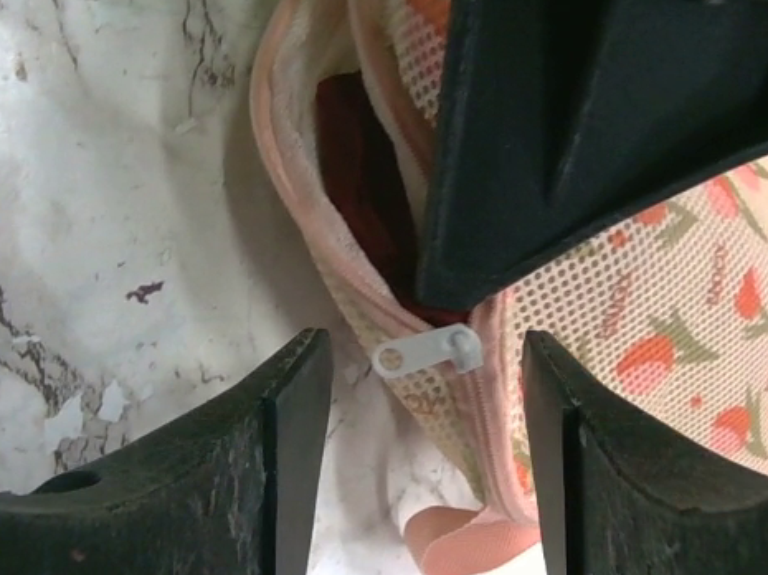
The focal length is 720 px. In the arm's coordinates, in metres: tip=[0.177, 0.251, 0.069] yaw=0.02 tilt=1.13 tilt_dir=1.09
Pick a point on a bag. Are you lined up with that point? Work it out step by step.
Bag: at (676, 283)
Where the gripper would land if lowered vertically: (399, 340)
Gap right in the image ≈ 0.101 m
Gap up in the image ≈ 0.012 m
Image right, in the arm's axes = (cos(yaw), sin(yaw)) = (cos(0.02), sin(0.02)) = (1.000, 0.020)
Image up, in the arm's axes = (-sin(yaw), cos(yaw)) = (-0.020, 1.000)
Move = gap right × image right + gap up × image up = 0.101 × (1.000, 0.020) + 0.012 × (-0.020, 1.000) = (0.101, 0.014) m
Goal = tip + move = (0.177, 0.251) + (0.101, 0.014) = (0.278, 0.265) m
Length of the move = √(0.101² + 0.014²) = 0.102 m
Lined up (within 0.02 m)? 0.102 ≥ 0.02, so no
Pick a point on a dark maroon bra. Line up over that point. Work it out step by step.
Dark maroon bra: at (354, 169)
Where the gripper would land if lowered vertically: (399, 340)
Gap right in the image ≈ -0.005 m
Gap up in the image ≈ 0.037 m
Image right, in the arm's axes = (cos(yaw), sin(yaw)) = (cos(0.02), sin(0.02)) = (1.000, 0.020)
Image up, in the arm's axes = (-sin(yaw), cos(yaw)) = (-0.020, 1.000)
Move = gap right × image right + gap up × image up = -0.005 × (1.000, 0.020) + 0.037 × (-0.020, 1.000) = (-0.006, 0.037) m
Goal = tip + move = (0.177, 0.251) + (-0.006, 0.037) = (0.171, 0.288) m
Length of the move = √((-0.006)² + 0.037²) = 0.037 m
Lined up to begin with (within 0.02 m)? 0.037 ≥ 0.02, so no
